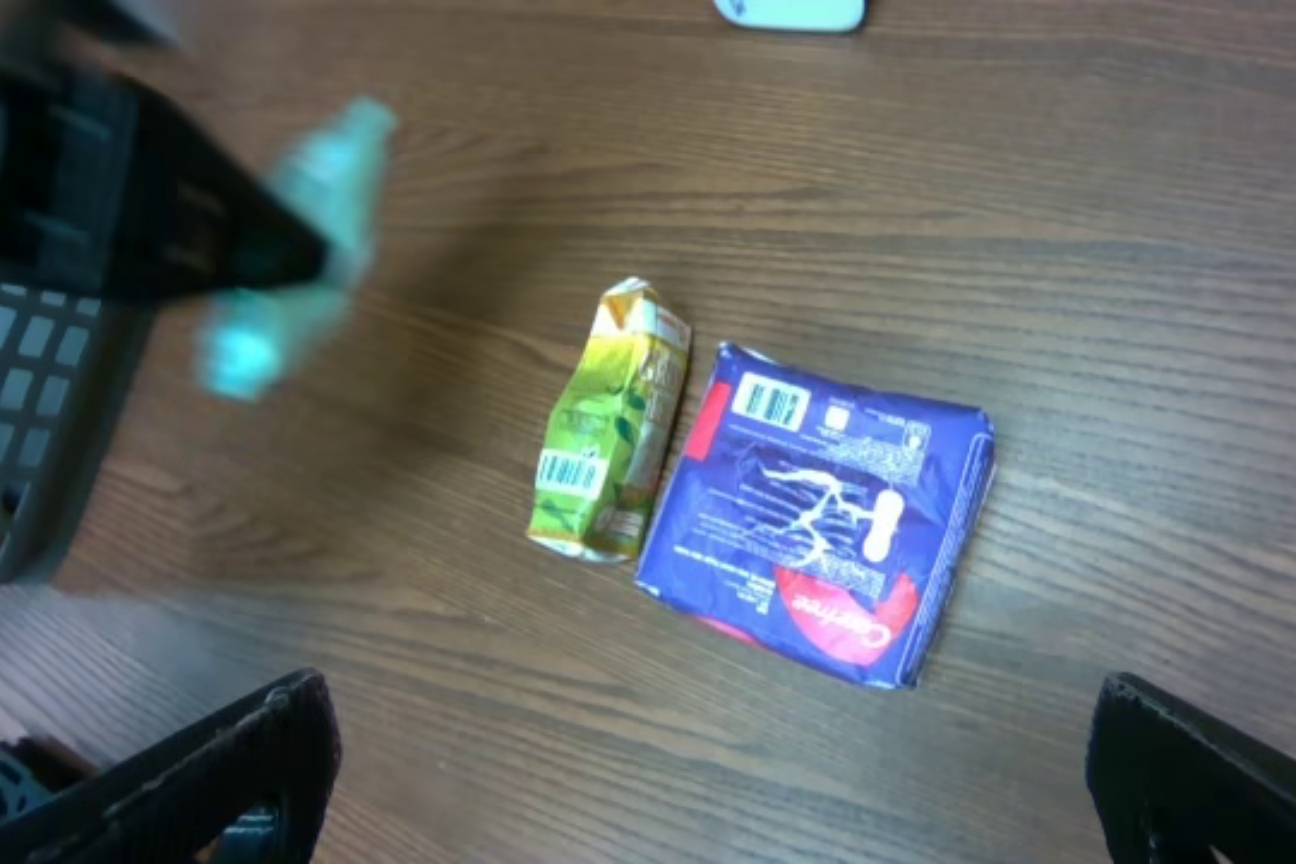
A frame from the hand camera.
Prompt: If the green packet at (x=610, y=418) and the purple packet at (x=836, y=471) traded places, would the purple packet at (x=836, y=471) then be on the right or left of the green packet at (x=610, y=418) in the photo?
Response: left

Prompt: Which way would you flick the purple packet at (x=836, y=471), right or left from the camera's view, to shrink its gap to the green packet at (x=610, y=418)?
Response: left

